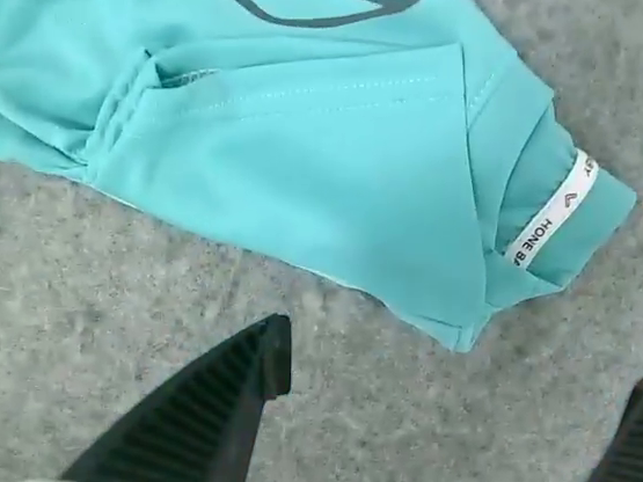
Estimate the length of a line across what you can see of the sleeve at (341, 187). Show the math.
Actual span ≈ 12.8 cm
Edge pixels: (112, 195), (470, 183)
Apparent span = √((470 − 112)² + (195 − 183)²) = 358 px
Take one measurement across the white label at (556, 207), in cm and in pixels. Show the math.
Actual span ≈ 4.7 cm
Edge pixels: (516, 265), (590, 159)
Apparent span = √((590 − 516)² + (265 − 159)²) = 129 px
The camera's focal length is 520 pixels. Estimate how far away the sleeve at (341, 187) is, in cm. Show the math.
Distance = focal length × actual span / apparent span = 520 × 12.8 / 358 = 18.6 cm
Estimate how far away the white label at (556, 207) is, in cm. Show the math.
Distance = focal length × actual span / apparent span = 520 × 4.7 / 129 = 18.9 cm
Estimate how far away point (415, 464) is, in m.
0.238
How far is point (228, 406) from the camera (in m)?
0.099
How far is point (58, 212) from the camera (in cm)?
19.2
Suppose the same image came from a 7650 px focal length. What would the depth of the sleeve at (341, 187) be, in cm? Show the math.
Distance = focal length × actual span / apparent span = 7650 × 12.8 / 358 = 273.5 cm
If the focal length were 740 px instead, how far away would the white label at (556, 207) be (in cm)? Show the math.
Distance = focal length × actual span / apparent span = 740 × 4.7 / 129 = 27.0 cm
